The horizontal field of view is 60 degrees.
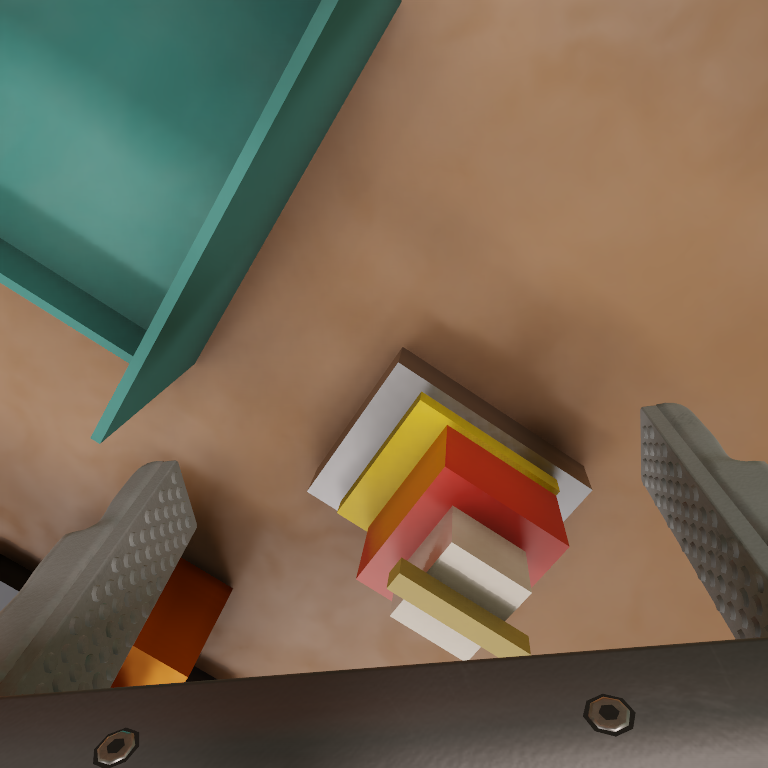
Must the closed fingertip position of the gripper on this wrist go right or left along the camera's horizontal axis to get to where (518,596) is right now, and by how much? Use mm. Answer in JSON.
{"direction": "right", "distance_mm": 31}

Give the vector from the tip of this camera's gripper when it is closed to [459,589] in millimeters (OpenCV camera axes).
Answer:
(15, 35, 18)

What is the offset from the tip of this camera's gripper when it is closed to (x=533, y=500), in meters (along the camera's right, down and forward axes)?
(0.041, 0.015, 0.045)

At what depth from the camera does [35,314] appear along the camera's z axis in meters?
0.25

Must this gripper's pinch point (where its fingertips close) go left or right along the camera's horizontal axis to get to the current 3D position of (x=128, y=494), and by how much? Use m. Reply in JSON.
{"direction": "left", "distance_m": 0.063}

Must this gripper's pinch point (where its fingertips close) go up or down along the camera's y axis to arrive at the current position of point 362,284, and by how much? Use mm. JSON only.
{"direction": "up", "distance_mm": 55}

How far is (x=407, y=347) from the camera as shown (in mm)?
238

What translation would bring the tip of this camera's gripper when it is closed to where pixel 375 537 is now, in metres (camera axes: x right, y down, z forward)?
(-0.008, 0.029, 0.053)

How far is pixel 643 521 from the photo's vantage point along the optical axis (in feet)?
0.83

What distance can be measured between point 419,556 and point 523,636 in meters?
0.04

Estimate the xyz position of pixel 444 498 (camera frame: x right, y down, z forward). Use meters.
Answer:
(0.018, 0.033, 0.194)

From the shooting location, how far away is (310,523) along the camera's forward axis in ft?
0.88

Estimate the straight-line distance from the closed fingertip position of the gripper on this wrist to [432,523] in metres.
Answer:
0.04

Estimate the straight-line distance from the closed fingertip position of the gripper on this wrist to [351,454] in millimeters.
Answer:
74

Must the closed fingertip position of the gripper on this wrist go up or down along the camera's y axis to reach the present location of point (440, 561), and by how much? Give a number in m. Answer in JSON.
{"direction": "down", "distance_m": 0.027}

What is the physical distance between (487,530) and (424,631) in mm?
33

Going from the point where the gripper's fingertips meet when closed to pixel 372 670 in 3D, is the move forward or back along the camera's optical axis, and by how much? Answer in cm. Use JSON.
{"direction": "back", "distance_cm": 8.9}

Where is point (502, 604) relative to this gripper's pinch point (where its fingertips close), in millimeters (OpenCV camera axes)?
(27, 39, 19)

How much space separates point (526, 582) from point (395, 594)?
38 millimetres

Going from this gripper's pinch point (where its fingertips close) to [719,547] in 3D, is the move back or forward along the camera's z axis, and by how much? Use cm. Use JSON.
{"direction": "back", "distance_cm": 5.1}
